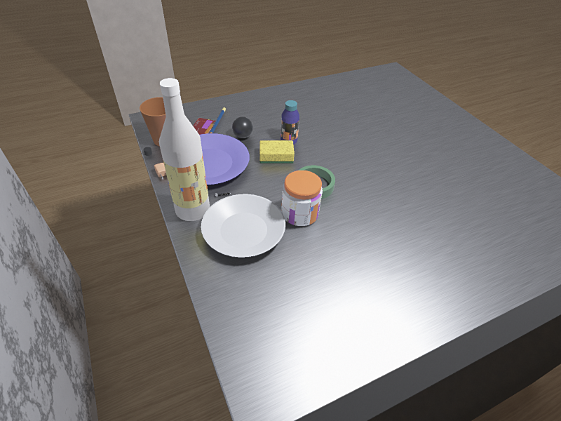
what depth is the sponge at <276, 151> at
Report lengths in centimetres. roughly 94.7 centimetres
whats closer to the camera the bottle at <289, 122> or the plate at <242, 225> the plate
Does the gap between the lens and point <298, 97> exceed 300 centimetres? Answer yes or no. no
Can you tell how far the ball at <242, 127> is from the camera, in centimetres? roughly 99.2 centimetres
How much more remote from the camera is point <292, 114> than point <440, 245>, in centimetres? roughly 16.1 centimetres
Measure the straight-line distance from the bottle at <289, 122> to point <157, 99>. Report lengths in centimetres. roughly 34.6 centimetres
